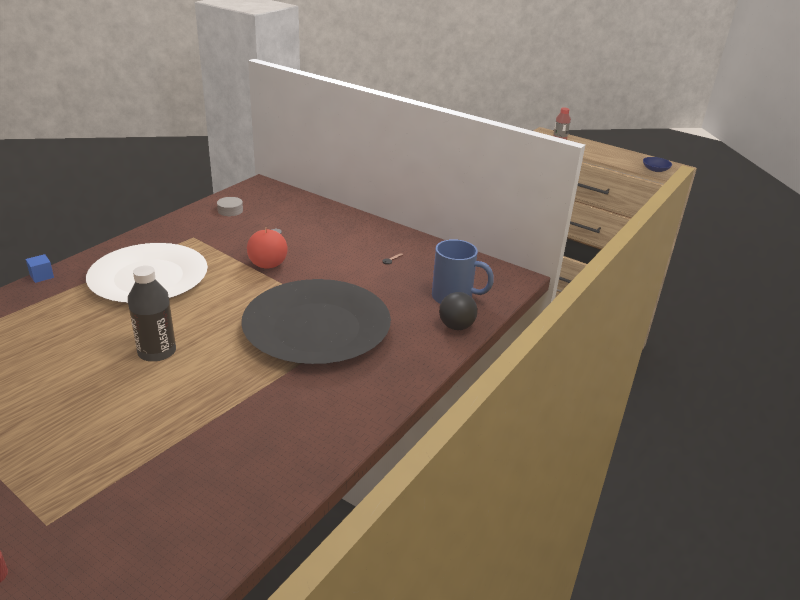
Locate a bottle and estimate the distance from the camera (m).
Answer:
(151, 316), 1.077 m

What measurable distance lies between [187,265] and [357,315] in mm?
349

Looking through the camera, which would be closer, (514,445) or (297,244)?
(514,445)

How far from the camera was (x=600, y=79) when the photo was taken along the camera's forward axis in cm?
474.6

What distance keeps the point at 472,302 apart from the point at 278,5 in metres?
2.24

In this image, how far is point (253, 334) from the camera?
116.3cm

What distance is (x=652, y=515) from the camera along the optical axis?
2.14 meters

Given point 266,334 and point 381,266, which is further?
point 381,266

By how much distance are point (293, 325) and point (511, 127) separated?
529 millimetres

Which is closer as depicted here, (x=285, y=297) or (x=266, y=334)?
(x=266, y=334)

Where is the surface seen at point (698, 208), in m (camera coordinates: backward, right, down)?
(-3.952, 1.620, -0.497)

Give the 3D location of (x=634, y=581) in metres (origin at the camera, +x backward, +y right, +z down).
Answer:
(-1.945, 0.627, 0.752)

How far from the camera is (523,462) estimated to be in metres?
0.88

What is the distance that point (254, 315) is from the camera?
1210 millimetres

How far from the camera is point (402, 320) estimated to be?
124.8 centimetres

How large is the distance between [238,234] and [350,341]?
432 mm

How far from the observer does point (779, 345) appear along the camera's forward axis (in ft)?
9.52

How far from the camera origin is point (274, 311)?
4.058ft

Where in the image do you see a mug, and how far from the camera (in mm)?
(457, 270), 1251 mm
